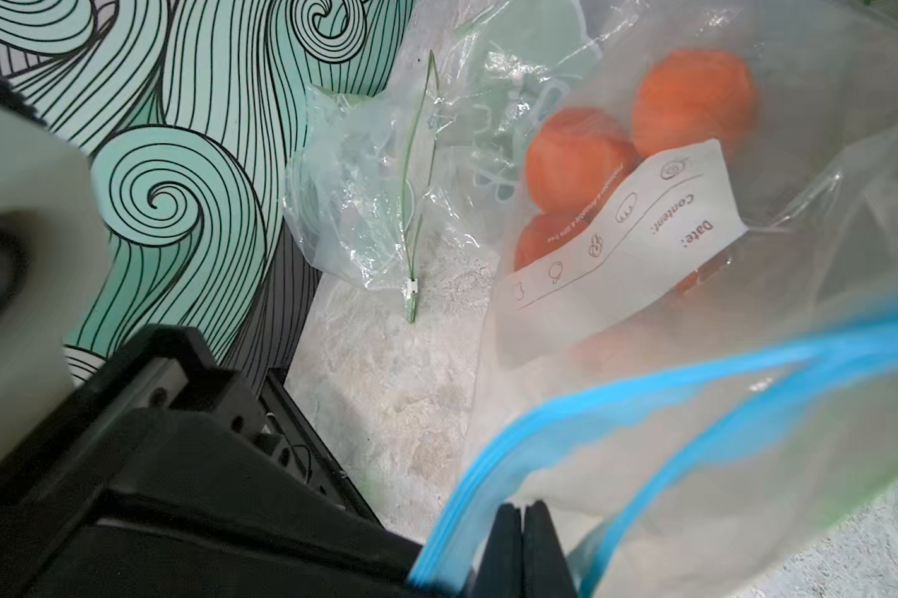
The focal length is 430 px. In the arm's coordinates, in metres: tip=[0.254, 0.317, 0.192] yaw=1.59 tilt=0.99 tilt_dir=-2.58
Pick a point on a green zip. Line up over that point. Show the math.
Green zip: at (414, 183)
Spot straight below the gripper: (727, 477)
Gap right in the picture ≈ -0.280 m
Gap up in the picture ≈ 0.271 m
Picture right, in the arm's axes = (cos(yaw), sin(yaw)) = (cos(1.59), sin(1.59)) = (-0.019, 1.000)
Picture up, in the arm's axes = (-sin(yaw), cos(yaw)) = (-1.000, -0.019)
Move = gap right × picture right + gap up × picture up = -0.280 × (-0.019, 1.000) + 0.271 × (-1.000, -0.019) = (-0.266, -0.285) m
New position = tip + move = (0.254, 0.317) + (-0.266, -0.285) = (-0.012, 0.032) m
Length of the move = √((-0.266)² + (-0.285)²) = 0.390 m
Lined up before the move (within 0.02 m)? 0.390 ≥ 0.02, so no
